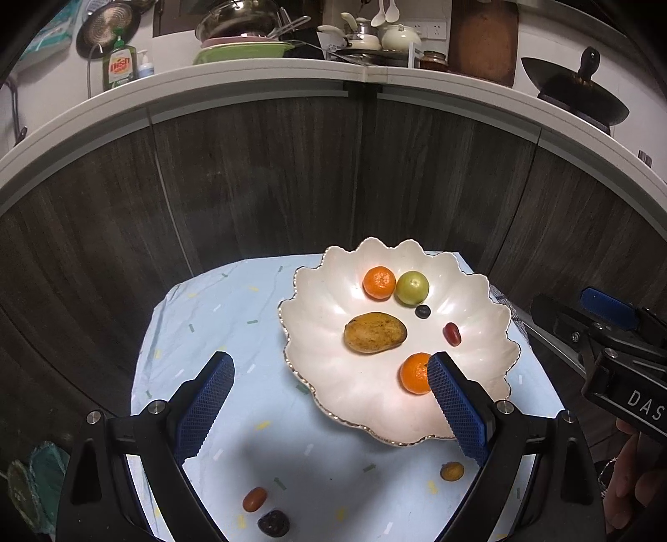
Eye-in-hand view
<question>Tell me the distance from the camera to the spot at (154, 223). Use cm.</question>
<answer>33.9</answer>
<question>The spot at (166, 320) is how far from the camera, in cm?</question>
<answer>32.3</answer>
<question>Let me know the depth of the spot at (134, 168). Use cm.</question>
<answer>26.7</answer>
